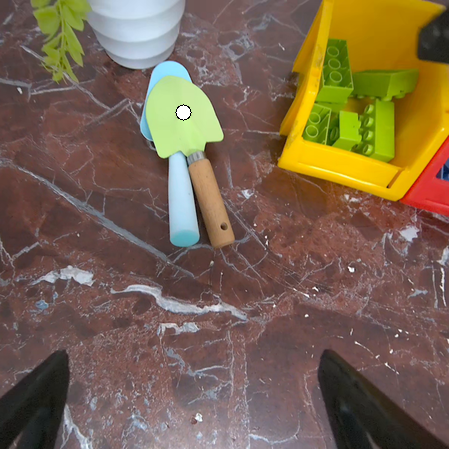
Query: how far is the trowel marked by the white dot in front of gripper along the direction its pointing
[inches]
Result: About 8.6 in.
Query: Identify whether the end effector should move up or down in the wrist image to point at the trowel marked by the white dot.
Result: Up, as the camera sees it.
